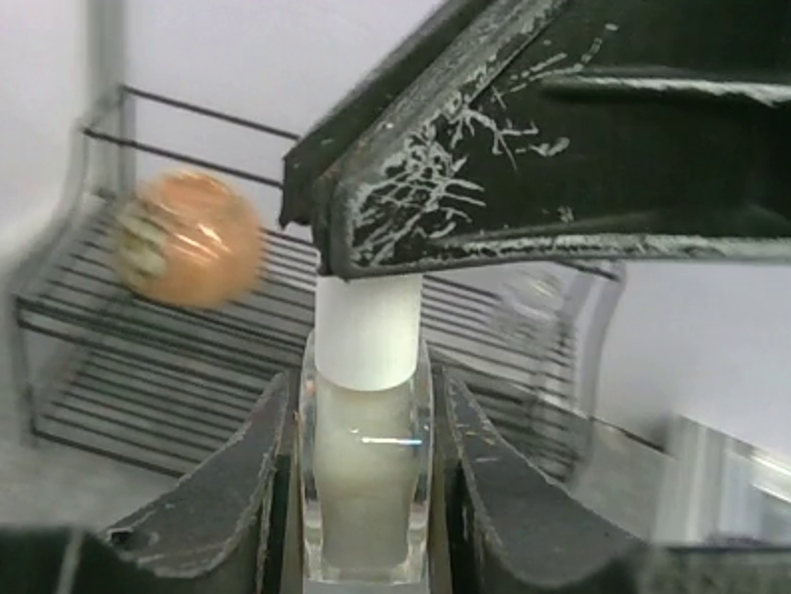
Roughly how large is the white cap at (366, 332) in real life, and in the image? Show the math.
Real size ~ 1.6 cm
Edges: (315, 332), (419, 332)
Size in pixels = 419 - 315 = 104 px
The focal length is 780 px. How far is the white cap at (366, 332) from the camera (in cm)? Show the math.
Distance = focal length * real size / size in pixels = 780 * 1.6 / 104 = 12.0 cm
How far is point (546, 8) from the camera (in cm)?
10.3
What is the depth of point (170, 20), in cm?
82.5
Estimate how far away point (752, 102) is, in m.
0.115
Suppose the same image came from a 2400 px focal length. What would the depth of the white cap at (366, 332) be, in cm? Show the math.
Distance = focal length * real size / size in pixels = 2400 * 1.6 / 104 = 36.9 cm
